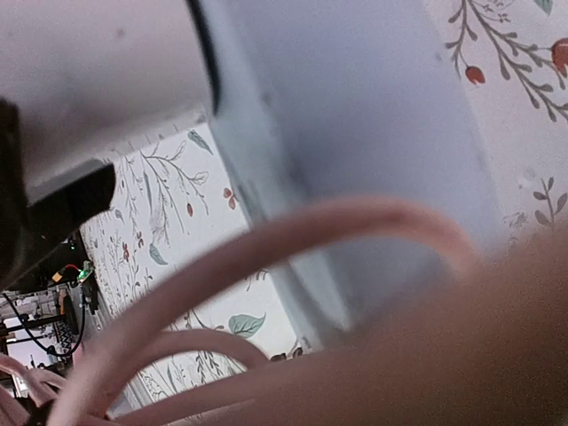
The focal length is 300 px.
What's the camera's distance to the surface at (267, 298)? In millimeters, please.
131 mm
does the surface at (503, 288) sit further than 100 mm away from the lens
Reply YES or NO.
NO
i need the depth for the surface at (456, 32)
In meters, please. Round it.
0.07 m
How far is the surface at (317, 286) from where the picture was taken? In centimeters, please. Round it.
11 cm
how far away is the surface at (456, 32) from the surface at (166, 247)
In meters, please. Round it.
0.20 m
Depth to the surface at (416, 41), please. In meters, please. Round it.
0.08 m
